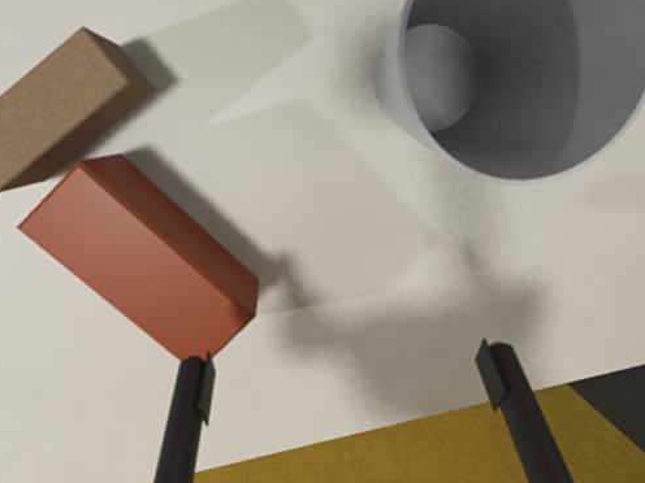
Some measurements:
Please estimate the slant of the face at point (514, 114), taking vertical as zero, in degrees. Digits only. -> 9
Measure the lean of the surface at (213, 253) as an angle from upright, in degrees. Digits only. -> 0
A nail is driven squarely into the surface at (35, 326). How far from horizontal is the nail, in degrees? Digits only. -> 90
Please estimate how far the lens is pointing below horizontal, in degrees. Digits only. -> 73
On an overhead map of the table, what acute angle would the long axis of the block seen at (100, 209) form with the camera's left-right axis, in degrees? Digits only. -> 46
